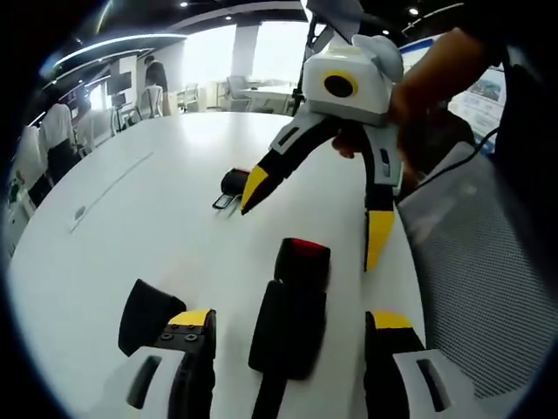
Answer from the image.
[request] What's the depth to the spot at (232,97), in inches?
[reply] Roughly 66.5 inches.
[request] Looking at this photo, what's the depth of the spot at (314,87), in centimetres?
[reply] The depth is 12.3 centimetres.
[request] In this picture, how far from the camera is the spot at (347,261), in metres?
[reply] Somewhere near 0.201 metres.
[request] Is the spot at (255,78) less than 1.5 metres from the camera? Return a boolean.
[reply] False
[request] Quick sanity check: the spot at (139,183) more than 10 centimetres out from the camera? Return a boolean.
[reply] True
